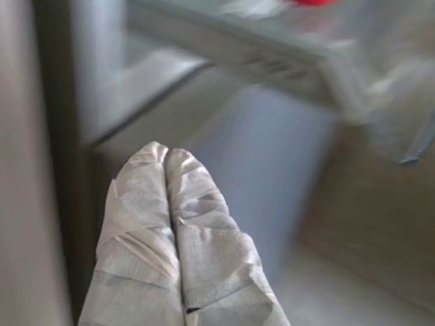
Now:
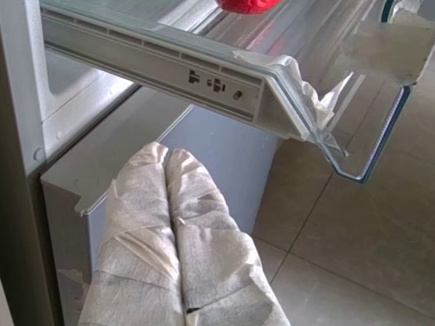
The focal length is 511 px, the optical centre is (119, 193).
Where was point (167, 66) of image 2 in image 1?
[228, 47]
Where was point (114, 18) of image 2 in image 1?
[180, 2]
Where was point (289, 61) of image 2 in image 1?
[346, 45]
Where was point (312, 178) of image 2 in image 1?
[358, 187]
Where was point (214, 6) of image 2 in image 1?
out of view
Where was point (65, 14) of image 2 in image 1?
out of view
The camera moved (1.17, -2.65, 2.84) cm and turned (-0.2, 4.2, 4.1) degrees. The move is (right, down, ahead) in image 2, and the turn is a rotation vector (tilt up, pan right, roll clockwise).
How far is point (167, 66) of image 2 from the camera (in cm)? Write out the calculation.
Match in image 1: (228, 47)
Lens distortion: small
With the camera's turn undone = (228, 47) rotated by (0.2, -4.2, -4.1) degrees = (179, 41)
Shift in y = 41 − 66 = -25 px
Pixels from centre = 41 − 193 = -152 px
Depth = (focal length × move down − pixels from centre × move ahead) ÷ shift = (511 × (-2.65) − (-152) × 2.84) ÷ (-25) = (-1354.15 − (-431.68)) ÷ (-25) = -922.47 ÷ (-25) = 36.9 cm
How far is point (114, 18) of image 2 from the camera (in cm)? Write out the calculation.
Match in image 1: (180, 2)
Lens distortion: small
With the camera's turn undone = (180, 2) rotated by (0.2, -4.2, -4.1) degrees = (129, -2)
Shift in y = -2 − 18 = -20 px
Pixels from centre = -2 − 193 = -195 px
Depth = (focal length × move down − pixels from centre × move ahead) ÷ shift = (511 × (-2.65) − (-195) × 2.84) ÷ (-20) = (-1354.15 − (-553.8)) ÷ (-20) = -800.35 ÷ (-20) = 40.0 cm
